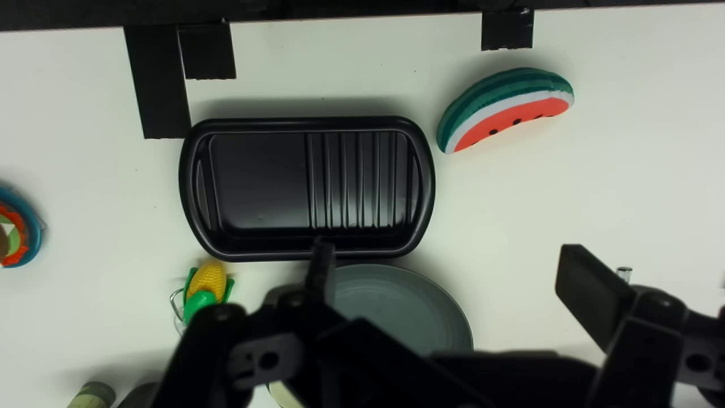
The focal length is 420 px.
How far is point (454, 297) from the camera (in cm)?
50.5
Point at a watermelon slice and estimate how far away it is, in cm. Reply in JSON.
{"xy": [507, 111], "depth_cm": 38.5}
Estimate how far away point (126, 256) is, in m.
0.472
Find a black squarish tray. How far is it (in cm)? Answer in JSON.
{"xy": [305, 187], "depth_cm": 44.6}
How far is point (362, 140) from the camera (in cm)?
42.5
